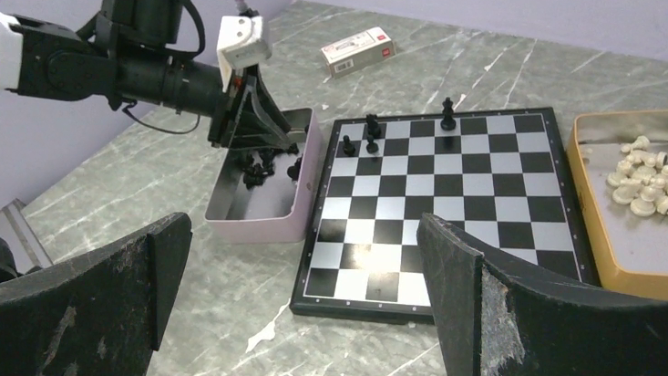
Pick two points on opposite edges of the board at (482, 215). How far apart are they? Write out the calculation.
True size ≈ 28.0 cm
Edge pixels: (309, 225), (577, 210)
Size in pixels = sqrt((577 - 309)^2 + (225 - 210)^2) = 268 px
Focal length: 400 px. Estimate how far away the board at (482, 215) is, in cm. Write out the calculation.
Distance = focal length * true size / size in pixels = 400 * 28.0 / 268 = 41.8 cm
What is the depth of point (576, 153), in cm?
40.6
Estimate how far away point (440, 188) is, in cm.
45.1
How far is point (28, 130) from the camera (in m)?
0.647
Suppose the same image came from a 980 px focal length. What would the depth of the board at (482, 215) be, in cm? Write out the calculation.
Distance = focal length * true size / size in pixels = 980 * 28.0 / 268 = 102.4 cm
